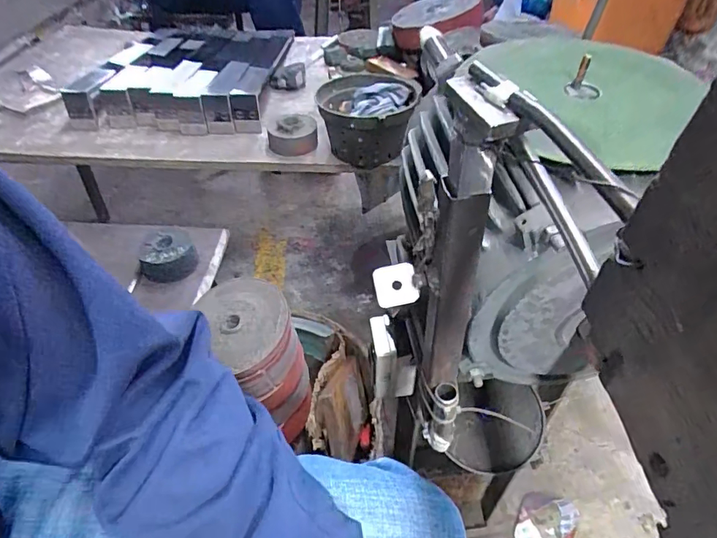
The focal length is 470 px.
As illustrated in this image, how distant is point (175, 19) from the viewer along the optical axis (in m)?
1.72

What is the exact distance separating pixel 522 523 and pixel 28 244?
3.597ft

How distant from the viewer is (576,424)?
1.16 meters

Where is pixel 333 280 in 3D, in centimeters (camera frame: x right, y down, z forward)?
(-8.3, 3.9, 157.3)

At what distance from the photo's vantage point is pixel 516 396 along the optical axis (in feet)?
1.92

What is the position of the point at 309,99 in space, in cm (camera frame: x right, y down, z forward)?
(-10.8, -37.3, 103.7)

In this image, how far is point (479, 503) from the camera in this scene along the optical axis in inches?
40.11

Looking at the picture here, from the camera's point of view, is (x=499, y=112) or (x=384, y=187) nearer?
(x=499, y=112)

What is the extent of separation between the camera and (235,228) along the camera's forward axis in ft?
6.30

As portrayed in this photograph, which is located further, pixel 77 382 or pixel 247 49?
pixel 247 49

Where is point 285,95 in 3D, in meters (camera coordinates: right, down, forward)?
(-0.166, -0.394, 1.070)

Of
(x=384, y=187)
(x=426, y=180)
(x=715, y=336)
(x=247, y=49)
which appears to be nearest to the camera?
(x=715, y=336)

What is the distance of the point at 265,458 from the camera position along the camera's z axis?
294 mm

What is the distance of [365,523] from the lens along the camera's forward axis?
317 mm

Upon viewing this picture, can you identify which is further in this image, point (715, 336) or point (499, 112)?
point (499, 112)

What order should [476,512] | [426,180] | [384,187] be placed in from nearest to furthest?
1. [426,180]
2. [476,512]
3. [384,187]

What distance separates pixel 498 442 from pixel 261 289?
404mm

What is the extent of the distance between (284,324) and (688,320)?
0.62 meters

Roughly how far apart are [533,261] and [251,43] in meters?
1.20

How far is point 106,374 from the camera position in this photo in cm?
27.0

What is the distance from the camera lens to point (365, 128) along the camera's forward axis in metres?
0.80

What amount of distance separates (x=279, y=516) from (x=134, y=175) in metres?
1.79

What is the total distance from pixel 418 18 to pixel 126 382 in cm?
110.6
